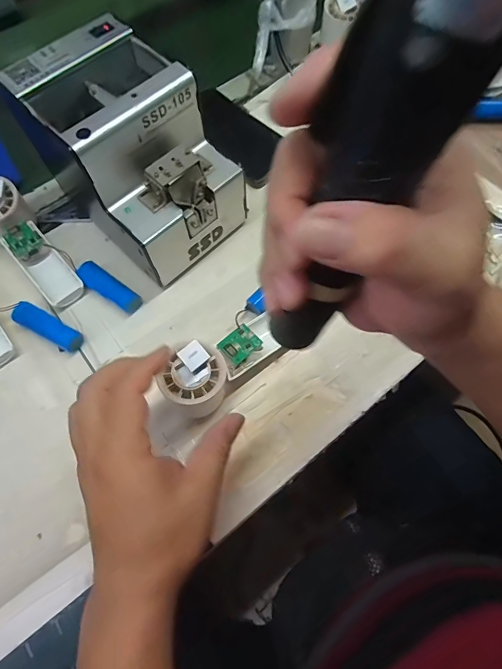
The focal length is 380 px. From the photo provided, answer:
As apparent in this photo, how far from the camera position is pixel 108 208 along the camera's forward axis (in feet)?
1.14

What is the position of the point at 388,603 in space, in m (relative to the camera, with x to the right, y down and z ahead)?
(0.121, 0.238, 0.340)

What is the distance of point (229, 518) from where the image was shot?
318 mm

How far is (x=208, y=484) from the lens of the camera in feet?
0.77

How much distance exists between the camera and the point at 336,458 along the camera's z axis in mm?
623

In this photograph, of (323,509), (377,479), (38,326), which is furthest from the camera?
(323,509)

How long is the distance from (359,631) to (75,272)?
429 millimetres

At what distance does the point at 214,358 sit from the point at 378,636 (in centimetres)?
27.6

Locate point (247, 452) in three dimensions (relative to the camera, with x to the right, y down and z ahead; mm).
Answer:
(-3, 103, 335)

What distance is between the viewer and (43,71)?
325mm

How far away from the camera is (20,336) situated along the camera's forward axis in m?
0.38

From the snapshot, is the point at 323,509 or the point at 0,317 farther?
the point at 323,509

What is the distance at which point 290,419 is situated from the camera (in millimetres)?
349

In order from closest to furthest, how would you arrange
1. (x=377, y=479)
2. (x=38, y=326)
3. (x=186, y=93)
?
(x=186, y=93), (x=38, y=326), (x=377, y=479)

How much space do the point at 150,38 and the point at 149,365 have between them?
31.49 inches

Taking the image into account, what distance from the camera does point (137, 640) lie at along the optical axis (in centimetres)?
20.7

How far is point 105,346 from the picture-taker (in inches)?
15.27

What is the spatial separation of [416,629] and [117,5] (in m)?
1.04

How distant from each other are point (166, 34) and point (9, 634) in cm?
95.5

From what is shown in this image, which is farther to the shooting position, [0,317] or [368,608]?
[0,317]

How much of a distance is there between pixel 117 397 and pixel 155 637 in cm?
13.5

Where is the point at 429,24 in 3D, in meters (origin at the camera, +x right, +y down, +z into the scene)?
(0.043, -0.074, 0.092)

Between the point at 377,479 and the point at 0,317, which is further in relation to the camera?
the point at 377,479
